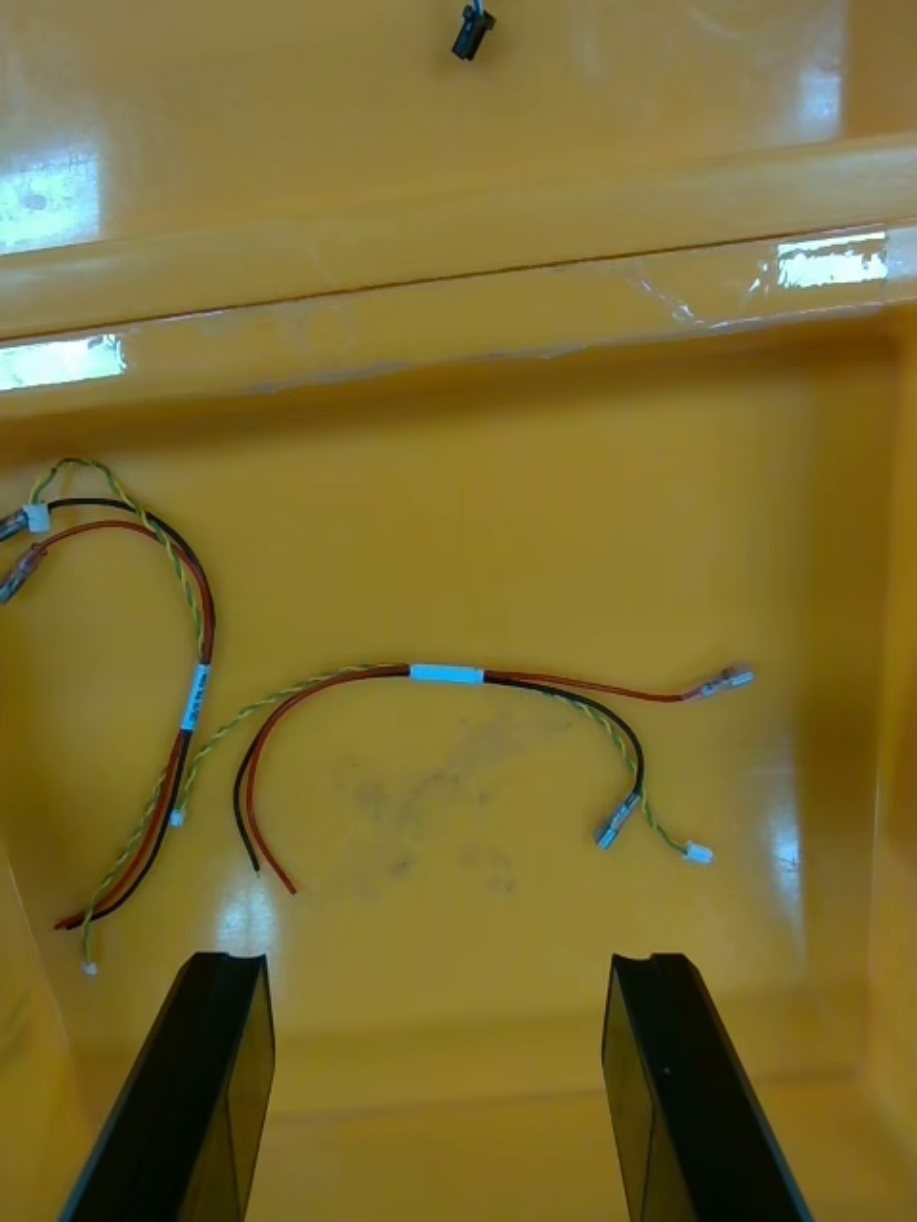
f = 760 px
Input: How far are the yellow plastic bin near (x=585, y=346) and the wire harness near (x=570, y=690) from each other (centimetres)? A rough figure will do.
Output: about 12 centimeters
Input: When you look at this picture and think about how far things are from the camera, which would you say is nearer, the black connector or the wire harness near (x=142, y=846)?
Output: the black connector
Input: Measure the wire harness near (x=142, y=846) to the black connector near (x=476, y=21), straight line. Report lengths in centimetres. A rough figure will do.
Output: about 26 centimeters
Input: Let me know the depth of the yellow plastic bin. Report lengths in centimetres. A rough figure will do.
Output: about 15 centimeters
